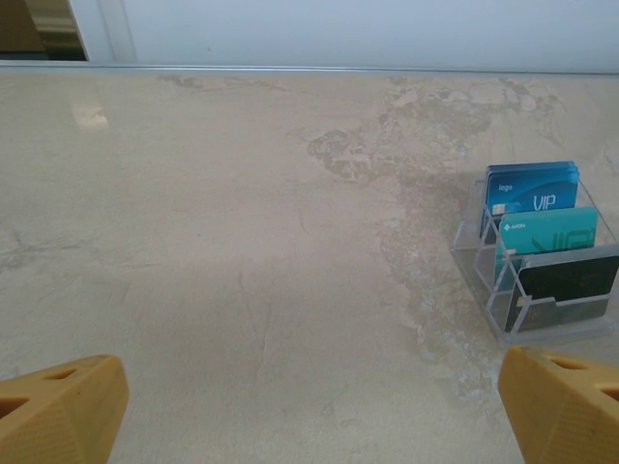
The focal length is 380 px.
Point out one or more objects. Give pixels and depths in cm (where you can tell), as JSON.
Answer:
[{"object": "dark card", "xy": [572, 280], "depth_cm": 27.8}, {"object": "clear acrylic stand", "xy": [484, 261]}, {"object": "blue card", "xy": [532, 189], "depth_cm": 30.1}, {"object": "teal card", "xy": [547, 230], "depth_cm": 29.1}]

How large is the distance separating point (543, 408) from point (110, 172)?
0.363 metres

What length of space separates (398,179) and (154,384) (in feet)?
0.930

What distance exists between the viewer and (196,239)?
0.310 meters

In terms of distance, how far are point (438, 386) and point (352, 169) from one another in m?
0.215

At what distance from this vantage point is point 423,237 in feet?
1.117

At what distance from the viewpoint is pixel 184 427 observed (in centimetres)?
22.5

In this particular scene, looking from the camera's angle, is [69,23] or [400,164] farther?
[69,23]

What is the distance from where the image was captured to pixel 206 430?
226mm

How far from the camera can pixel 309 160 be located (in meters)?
0.385

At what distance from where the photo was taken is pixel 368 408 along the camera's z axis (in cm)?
24.4

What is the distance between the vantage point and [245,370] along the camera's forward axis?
250mm

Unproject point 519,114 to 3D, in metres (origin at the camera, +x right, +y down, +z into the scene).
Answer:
(0.281, -0.151, 0.489)

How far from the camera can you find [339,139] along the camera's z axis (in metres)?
0.412

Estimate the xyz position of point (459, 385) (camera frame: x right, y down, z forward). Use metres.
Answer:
(0.108, 0.109, 0.261)

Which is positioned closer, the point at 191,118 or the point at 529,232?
the point at 529,232

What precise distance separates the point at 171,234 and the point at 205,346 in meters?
0.102

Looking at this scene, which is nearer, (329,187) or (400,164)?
(329,187)
